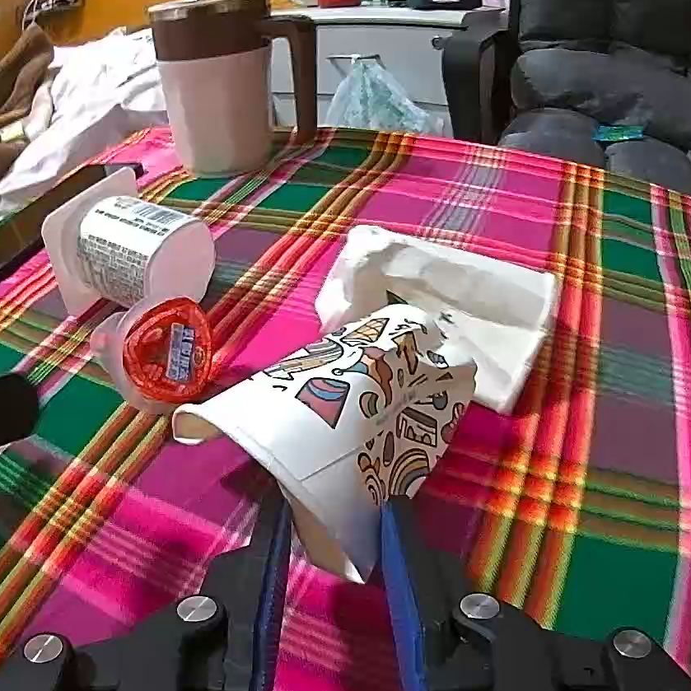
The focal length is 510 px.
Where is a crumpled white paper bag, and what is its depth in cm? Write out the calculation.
Location: (456, 301)
Edge pixels: (337, 258), (539, 350)
Span in the image = √((539 − 337)² + (350 − 258)²) = 222 px
Real span ≈ 8.9 cm
Distance from the camera = focal length × real span / span in the image = 510 × 8.9 / 222 = 20.4 cm
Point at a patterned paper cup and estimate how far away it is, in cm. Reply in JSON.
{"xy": [355, 418], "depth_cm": 12.1}
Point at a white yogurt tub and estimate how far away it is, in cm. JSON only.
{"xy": [126, 251], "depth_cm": 21.2}
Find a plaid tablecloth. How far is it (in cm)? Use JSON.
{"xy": [627, 418], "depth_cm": 17.3}
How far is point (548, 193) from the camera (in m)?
0.306
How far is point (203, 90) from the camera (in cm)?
32.1
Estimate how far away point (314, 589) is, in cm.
14.2
